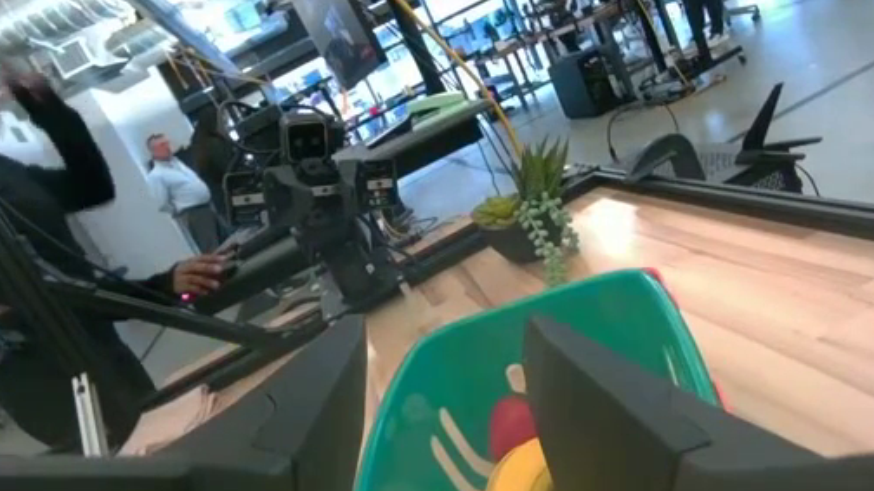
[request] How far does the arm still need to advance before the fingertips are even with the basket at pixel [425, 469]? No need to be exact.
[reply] 15cm
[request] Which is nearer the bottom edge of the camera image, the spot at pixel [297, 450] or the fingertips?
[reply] The spot at pixel [297, 450]
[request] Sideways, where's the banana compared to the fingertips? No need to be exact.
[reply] Right 5cm
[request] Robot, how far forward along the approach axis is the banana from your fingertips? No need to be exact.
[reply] 14cm
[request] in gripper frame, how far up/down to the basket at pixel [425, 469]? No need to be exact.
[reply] Down 18cm
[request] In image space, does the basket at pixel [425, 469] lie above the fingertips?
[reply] No
